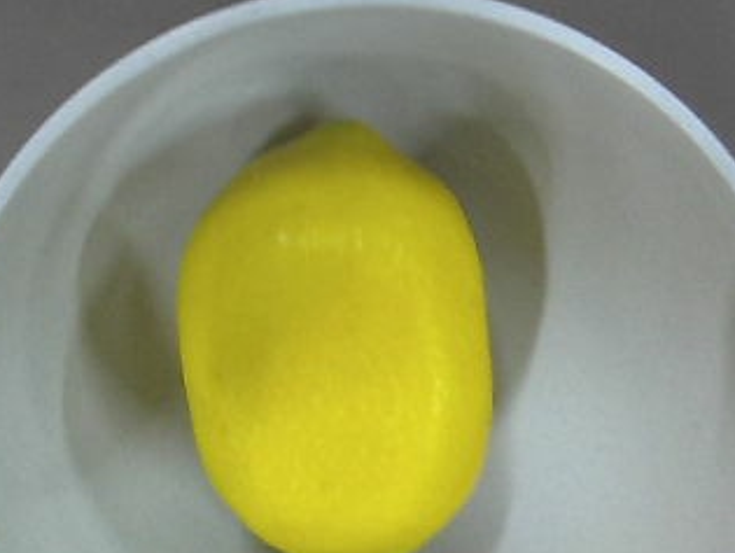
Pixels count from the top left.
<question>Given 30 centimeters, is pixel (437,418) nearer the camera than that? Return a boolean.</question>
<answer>True</answer>
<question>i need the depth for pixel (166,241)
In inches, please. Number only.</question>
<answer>9.6</answer>
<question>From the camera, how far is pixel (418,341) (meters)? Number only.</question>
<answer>0.198</answer>
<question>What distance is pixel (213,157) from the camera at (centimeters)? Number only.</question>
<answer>23.0</answer>
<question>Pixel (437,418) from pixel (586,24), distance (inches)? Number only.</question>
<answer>4.0</answer>
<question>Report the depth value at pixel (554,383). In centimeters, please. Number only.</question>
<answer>25.2</answer>
